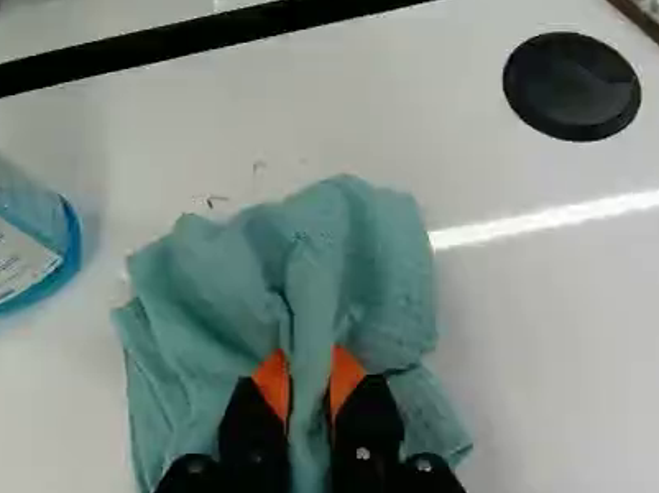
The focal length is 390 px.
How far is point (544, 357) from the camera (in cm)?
22.0
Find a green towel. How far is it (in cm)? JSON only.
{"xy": [326, 267], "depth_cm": 15.1}
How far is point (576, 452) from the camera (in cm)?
20.6
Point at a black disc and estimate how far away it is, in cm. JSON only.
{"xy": [571, 86], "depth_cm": 26.3}
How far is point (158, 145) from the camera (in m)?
0.272
